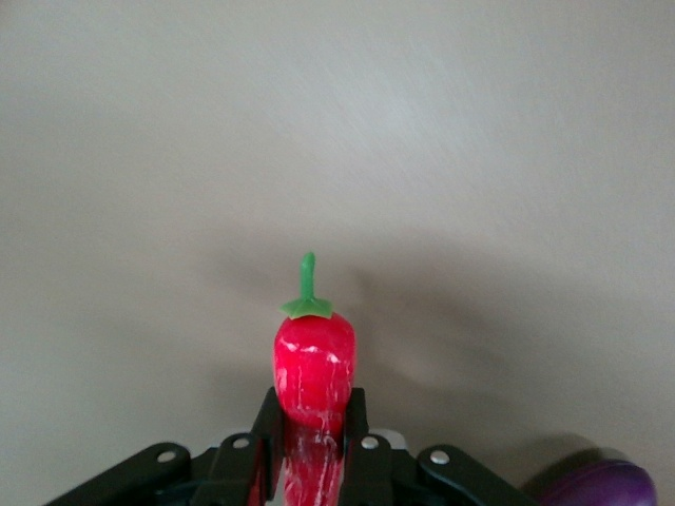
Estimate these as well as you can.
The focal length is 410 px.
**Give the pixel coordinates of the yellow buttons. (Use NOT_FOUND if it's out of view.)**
NOT_FOUND

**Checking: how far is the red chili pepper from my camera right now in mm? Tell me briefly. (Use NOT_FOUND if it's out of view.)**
It's about 136 millimetres away.

